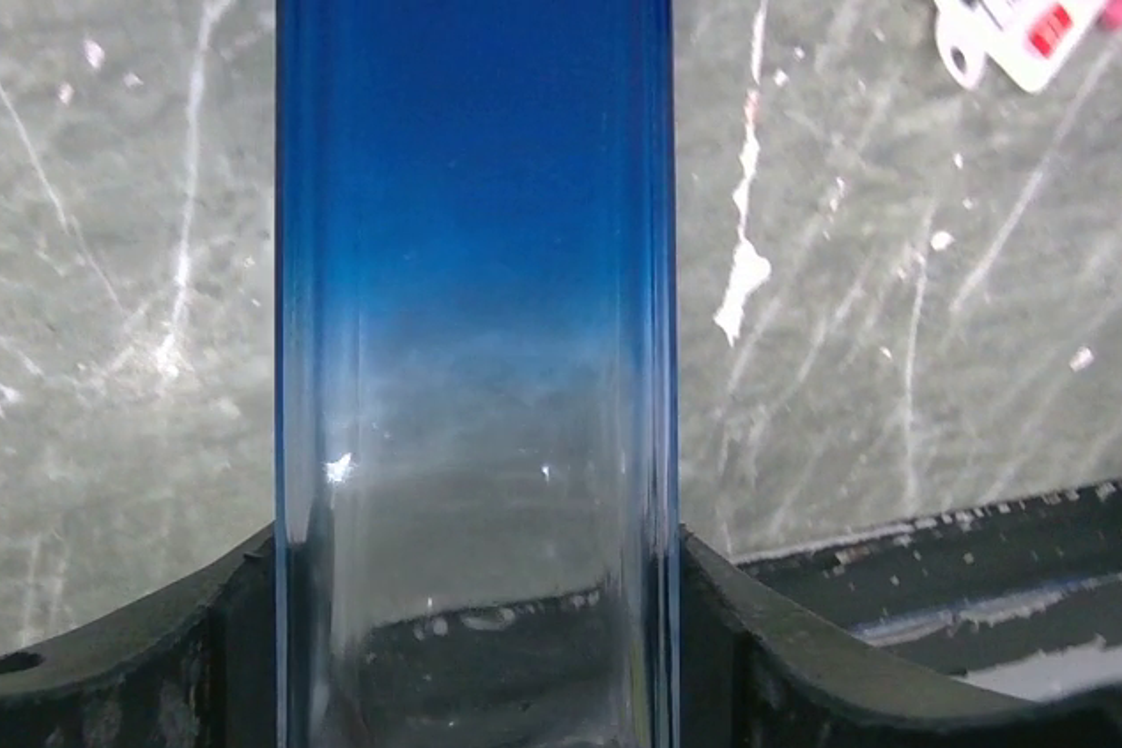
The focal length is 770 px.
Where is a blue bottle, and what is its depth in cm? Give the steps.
Location: (476, 402)
Edges: (278, 424), (673, 424)
Apparent span = 673 - 278 = 395 px
True span ≈ 6.1 cm
Depth = focal length · true span / apparent span = 770 · 6.1 / 395 = 11.9 cm
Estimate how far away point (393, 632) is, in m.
0.115
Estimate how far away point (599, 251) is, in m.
0.115
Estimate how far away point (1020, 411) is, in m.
0.340
